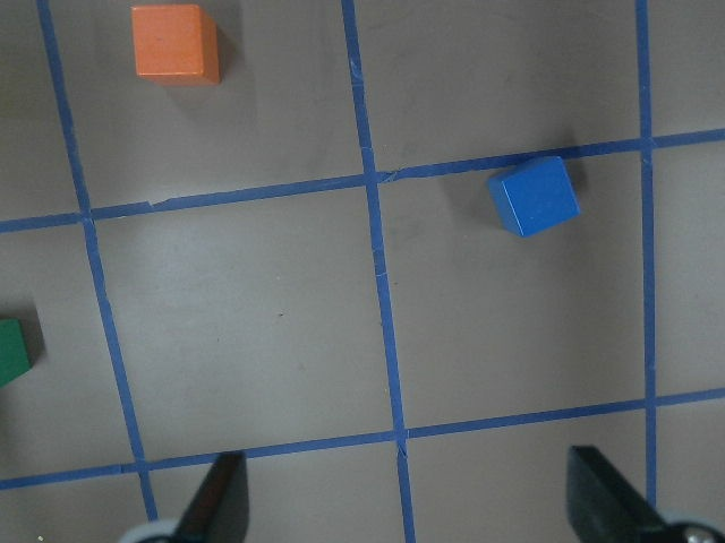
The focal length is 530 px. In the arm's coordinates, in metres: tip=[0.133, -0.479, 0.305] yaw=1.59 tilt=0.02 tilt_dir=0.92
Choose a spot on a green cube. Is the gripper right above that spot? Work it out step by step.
Green cube: pixel (14, 355)
Where the gripper would land: (373, 293)
Error right in the image ≈ -0.312 m
Error up in the image ≈ -0.043 m
Image right, in the arm's axes = (cos(yaw), sin(yaw)) = (cos(1.59), sin(1.59)) = (-0.019, 1.000)
Image up, in the arm's axes = (-sin(yaw), cos(yaw)) = (-1.000, -0.019)
Move = error right × image right + error up × image up = -0.312 × (-0.019, 1.000) + (-0.043) × (-1.000, -0.019) = (0.049, -0.311) m
New position = tip + move = (0.133, -0.479) + (0.049, -0.311) = (0.182, -0.790) m
Length of the move = √(0.049² + (-0.311)²) = 0.315 m
Lined up (within 0.02 m)? 0.315 ≥ 0.02, so no
